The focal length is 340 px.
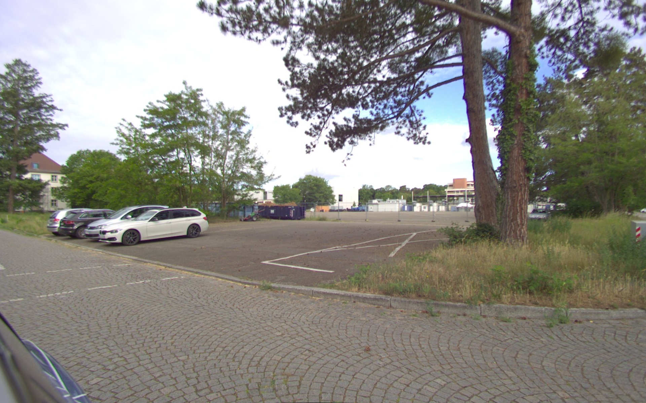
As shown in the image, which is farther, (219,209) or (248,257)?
(219,209)

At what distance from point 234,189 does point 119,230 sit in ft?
47.2

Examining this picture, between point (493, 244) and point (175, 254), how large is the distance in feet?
32.5

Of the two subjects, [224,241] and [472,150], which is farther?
[224,241]

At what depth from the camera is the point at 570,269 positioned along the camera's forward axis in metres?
6.48

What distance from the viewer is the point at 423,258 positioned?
8.79 meters

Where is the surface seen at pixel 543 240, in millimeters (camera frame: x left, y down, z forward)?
(-6253, 1074, 9307)

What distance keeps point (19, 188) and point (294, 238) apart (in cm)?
6985

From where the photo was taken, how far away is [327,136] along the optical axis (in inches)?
568

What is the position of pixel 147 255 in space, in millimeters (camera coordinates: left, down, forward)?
(5751, 1797, 11316)

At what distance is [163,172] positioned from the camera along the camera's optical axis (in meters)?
23.6

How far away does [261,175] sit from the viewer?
96.2 feet

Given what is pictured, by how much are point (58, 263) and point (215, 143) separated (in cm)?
2167

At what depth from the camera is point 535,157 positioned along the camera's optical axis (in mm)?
9086

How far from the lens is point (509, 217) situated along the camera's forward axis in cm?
936

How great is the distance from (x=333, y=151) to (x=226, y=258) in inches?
256

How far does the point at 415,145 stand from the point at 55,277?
50.2 feet

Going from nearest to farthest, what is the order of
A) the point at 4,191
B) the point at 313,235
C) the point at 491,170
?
1. the point at 491,170
2. the point at 313,235
3. the point at 4,191

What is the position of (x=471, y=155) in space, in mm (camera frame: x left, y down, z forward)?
(-5084, -1450, 11088)

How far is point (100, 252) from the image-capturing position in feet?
41.9

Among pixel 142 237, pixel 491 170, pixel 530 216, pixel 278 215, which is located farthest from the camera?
pixel 278 215

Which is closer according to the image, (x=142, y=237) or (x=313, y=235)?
(x=142, y=237)

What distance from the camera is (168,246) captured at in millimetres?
13508
